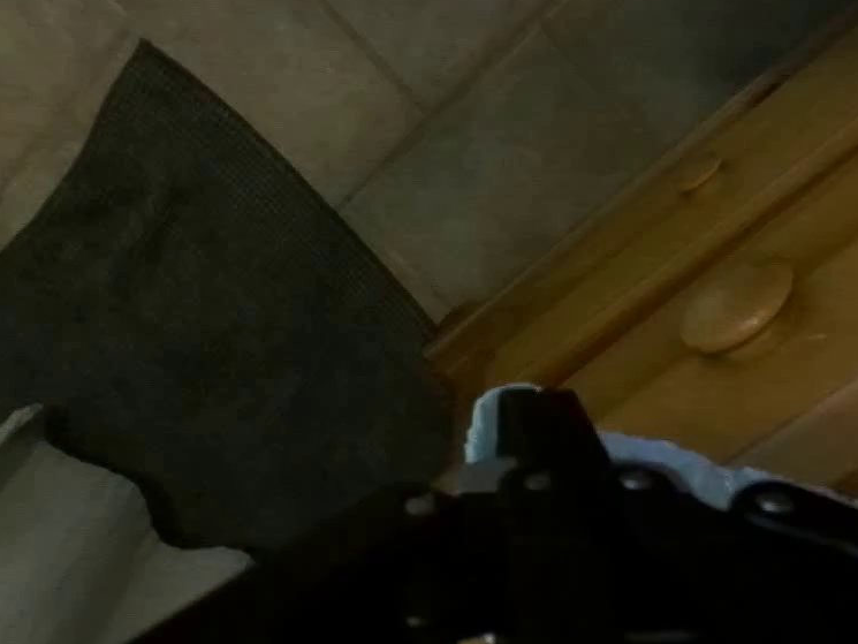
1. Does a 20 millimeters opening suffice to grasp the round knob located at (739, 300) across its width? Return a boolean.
false
